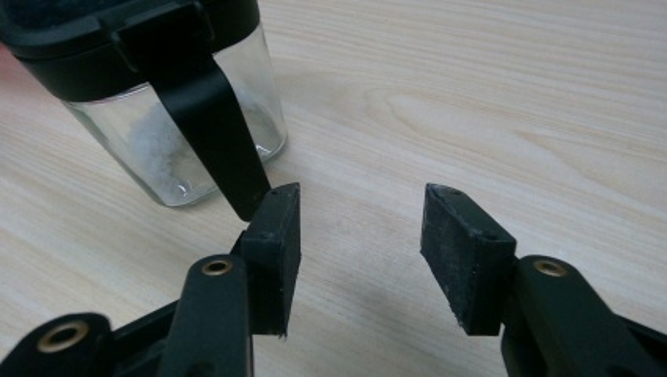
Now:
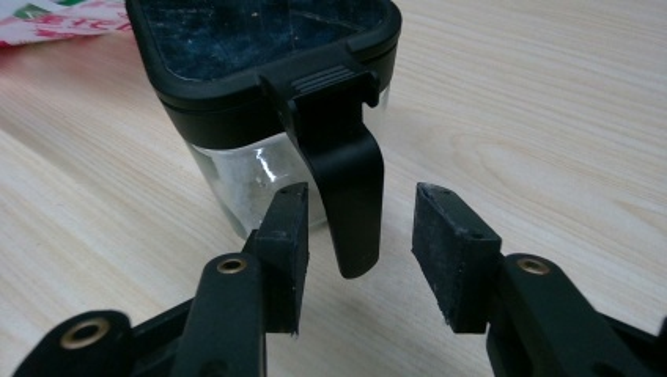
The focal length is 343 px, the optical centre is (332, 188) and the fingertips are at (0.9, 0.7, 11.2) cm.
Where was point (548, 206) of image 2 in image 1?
[452, 143]
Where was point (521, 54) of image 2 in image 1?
[434, 11]
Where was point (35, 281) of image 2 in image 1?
out of view
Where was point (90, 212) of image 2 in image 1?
[11, 201]
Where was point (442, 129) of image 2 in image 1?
[356, 87]
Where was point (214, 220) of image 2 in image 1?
[135, 193]
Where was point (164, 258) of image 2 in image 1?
[86, 233]
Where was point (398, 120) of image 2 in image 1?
[314, 83]
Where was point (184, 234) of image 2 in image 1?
[106, 209]
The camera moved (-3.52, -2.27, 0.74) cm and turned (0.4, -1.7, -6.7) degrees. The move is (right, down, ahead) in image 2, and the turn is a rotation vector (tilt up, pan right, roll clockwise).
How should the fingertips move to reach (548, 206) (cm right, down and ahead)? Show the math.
In image 1: (452, 143)
Lens distortion: small
Without the rotation = (452, 143) rotated by (-0.4, 1.7, 6.7) degrees = (468, 160)
Shift in x = 468 - 548 = -80 px
Pixels from centre = 468 - 332 = 136 px
Depth = (focal length × move right - pixels from centre × move ahead) / shift = (343 × (-3.52) - 136 × 0.74) / (-80) = (-1207.36 - 100.64) / (-80) = -1308 / (-80) = 16.4 cm
Right of the camera = (x - centre x) × depth / focal length = (548 - 332) × 16.4 / 343 = 10.3 cm
Down from the camera = (y - centre y) × depth / focal length = (206 - 188) × 16.4 / 343 = 0.9 cm
From the fingertips = (right, down, depth) - fingertips = (10.3, 0.9, 16.4) - (0.9, 0.7, 11.2) = (9.4, 0.2, 5.2) cm
Between the fingers? no
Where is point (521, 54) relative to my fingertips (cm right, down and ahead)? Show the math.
In image 1: (434, 11)
Lens distortion: small
Without the rotation = (434, 11) rotated by (-0.4, 1.7, 6.7) degrees = (465, 26)
Shift in x = 465 - 521 = -56 px
Pixels from centre = 465 - 332 = 133 px
Depth = (focal length × move right - pixels from centre × move ahead) / shift = (343 × (-3.52) - 133 × 0.74) / (-56) = (-1207.36 - 98.42) / (-56) = -1305.78 / (-56) = 23.3 cm
Right of the camera = (x - centre x) × depth / focal length = (521 - 332) × 23.3 / 343 = 12.8 cm
Down from the camera = (y - centre y) × depth / focal length = (54 - 188) × 23.3 / 343 = -9.1 cm
From the fingertips = (right, down, depth) - fingertips = (12.8, -9.1, 23.3) - (0.9, 0.7, 11.2) = (11.9, -9.8, 12.1) cm
Between the fingers? no
